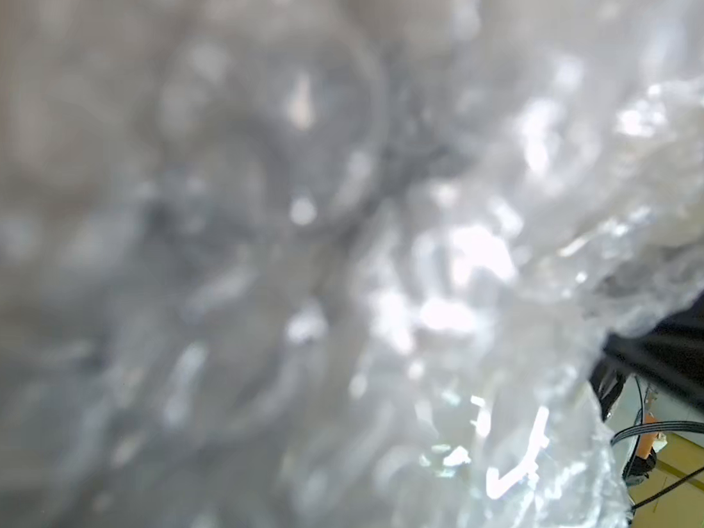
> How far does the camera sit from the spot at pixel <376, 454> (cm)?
7.1
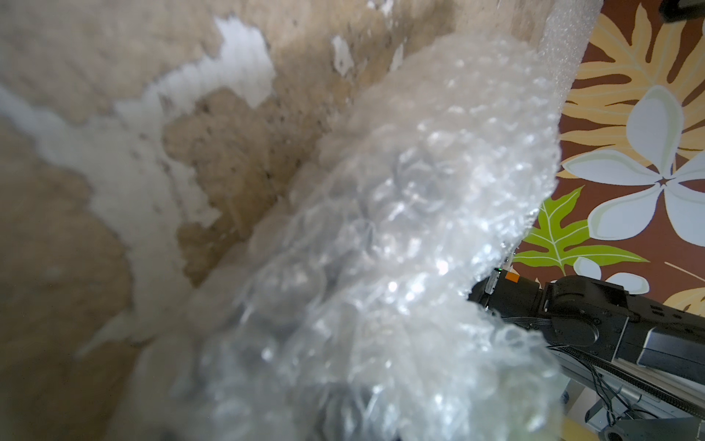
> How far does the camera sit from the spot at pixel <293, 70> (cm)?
6.7
